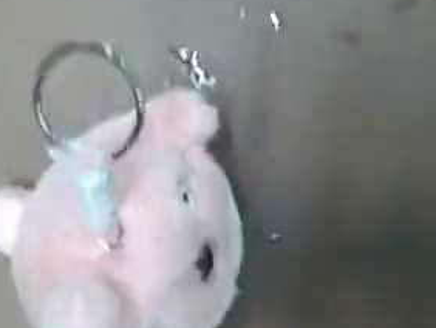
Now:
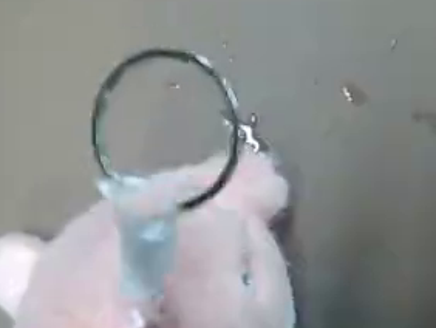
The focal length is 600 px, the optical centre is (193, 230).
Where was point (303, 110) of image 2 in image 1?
[235, 39]
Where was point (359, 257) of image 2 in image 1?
[293, 164]
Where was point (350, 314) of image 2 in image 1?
[289, 212]
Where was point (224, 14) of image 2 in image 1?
out of view
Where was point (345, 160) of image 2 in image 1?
[275, 80]
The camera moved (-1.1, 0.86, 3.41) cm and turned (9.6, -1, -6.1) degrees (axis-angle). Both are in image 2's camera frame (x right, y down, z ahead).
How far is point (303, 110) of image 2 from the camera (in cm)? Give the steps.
Match in image 1: (235, 39)
Lens distortion: small
Corrected for the turn = (235, 39) rotated by (-9.6, 1, 6.1) degrees = (258, 150)
Parallax in x = 258 - 303 = -45 px
Pixels from centre = 258 - 193 = 65 px
Depth = (focal length * move right - pixels from centre * move ahead) / parallax = (600 * (-1.1) - 65 * 3.41) / (-45) = (-660 - 221.65) / (-45) = -881.65 / (-45) = 19.6 cm
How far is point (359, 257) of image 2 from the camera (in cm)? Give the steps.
Match in image 1: (293, 164)
Lens distortion: small
Corrected for the turn = (293, 164) rotated by (-9.6, 1, 6.1) degrees = (305, 276)
Parallax in x = 305 - 359 = -54 px
Pixels from centre = 305 - 193 = 112 px
Depth = (focal length * move right - pixels from centre * move ahead) / parallax = (600 * (-1.1) - 112 * 3.41) / (-54) = (-660 - 381.92) / (-54) = -1041.92 / (-54) = 19.3 cm
